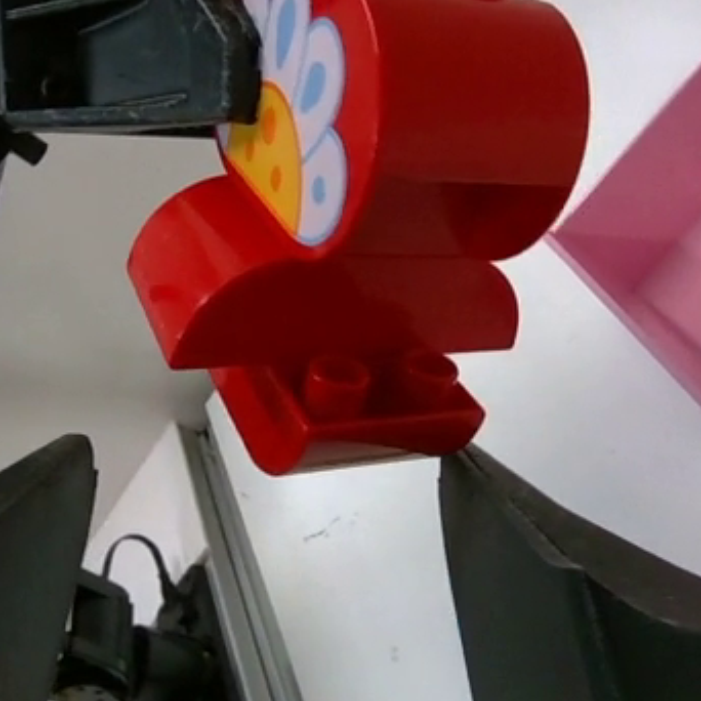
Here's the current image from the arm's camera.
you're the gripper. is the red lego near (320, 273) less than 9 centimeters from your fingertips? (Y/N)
Y.

